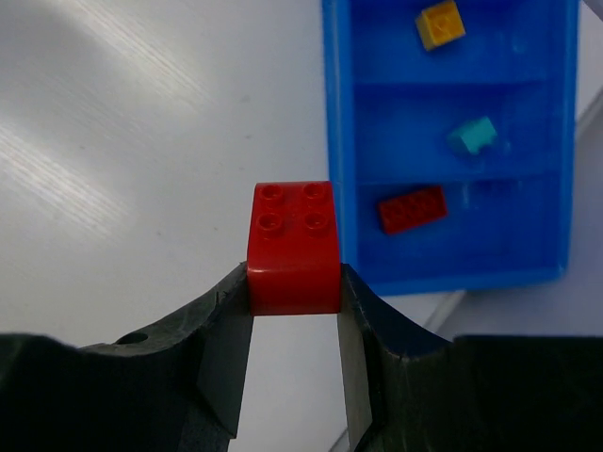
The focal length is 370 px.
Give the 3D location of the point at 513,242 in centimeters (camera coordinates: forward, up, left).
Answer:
(37.3, -1.9, -20.7)

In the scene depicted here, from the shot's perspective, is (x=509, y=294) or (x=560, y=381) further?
(x=509, y=294)

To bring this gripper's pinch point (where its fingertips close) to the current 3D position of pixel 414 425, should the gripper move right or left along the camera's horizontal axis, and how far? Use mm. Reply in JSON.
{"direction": "right", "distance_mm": 20}

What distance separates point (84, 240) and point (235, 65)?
21.5cm

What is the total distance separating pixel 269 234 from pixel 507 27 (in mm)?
362

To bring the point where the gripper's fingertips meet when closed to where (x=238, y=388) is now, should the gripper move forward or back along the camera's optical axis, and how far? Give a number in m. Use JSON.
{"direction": "back", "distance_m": 0.037}

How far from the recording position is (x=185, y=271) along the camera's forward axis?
1.177ft

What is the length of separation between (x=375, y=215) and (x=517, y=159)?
14.9 centimetres

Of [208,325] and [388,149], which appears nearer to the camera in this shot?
[208,325]

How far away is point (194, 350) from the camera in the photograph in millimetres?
70

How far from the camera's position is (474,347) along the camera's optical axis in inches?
1.31

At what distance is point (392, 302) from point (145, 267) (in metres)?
0.252

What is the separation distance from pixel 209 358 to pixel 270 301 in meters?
0.054

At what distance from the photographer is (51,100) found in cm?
32.5

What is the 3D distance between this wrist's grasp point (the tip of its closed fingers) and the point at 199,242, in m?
0.231

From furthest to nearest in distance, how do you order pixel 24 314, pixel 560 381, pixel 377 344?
pixel 24 314 → pixel 377 344 → pixel 560 381

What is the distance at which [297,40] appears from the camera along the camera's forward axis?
0.346 meters

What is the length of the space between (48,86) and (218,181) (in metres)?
0.167

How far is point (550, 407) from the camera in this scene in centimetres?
3.0

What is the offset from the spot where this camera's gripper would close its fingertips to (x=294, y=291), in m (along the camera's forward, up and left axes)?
(-0.017, -0.006, 0.000)

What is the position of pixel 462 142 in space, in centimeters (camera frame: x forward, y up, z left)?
(34.8, 7.7, -14.5)

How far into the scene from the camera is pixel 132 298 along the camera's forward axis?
0.355m

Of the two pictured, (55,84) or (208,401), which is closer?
(208,401)

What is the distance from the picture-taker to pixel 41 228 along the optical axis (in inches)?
13.25

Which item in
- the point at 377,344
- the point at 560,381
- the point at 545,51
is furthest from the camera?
the point at 545,51

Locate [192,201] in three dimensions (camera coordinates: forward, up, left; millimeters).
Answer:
(352, 22, 111)

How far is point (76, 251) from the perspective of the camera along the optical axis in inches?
13.51
